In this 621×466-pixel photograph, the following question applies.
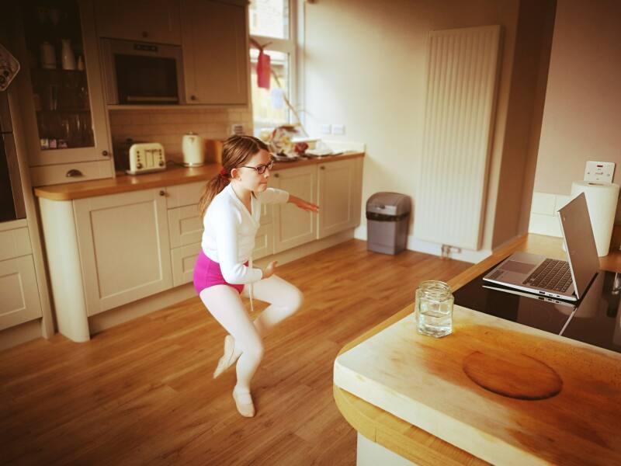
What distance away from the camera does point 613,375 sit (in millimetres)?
1001

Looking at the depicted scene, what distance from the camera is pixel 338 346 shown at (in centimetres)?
279

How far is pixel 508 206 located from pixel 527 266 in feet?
9.69

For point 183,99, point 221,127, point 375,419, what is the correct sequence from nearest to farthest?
1. point 375,419
2. point 183,99
3. point 221,127

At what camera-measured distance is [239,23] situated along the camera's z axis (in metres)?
3.73

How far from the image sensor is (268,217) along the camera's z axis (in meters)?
3.89

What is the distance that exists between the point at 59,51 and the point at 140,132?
923 mm

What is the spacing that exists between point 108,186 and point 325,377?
1.63 metres

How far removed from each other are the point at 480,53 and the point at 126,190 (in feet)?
9.28

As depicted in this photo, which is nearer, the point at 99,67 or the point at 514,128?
the point at 99,67

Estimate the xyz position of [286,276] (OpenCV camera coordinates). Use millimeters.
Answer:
(-194, 353, 3936)

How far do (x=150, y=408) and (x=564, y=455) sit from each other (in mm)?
1904

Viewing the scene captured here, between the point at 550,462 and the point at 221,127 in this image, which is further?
the point at 221,127

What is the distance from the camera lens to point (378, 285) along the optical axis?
374 cm

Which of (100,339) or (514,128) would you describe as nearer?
(100,339)

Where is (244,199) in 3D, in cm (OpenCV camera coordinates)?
(-27, -14, 198)

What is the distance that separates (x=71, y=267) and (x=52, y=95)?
993 mm

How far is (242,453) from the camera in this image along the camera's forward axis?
1.94 metres

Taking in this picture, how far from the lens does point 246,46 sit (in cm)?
383

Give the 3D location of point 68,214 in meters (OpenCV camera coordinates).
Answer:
(-1.31, -0.10, 2.61)

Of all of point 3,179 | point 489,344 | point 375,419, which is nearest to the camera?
point 375,419

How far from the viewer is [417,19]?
4.10m

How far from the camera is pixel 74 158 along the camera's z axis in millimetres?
2889
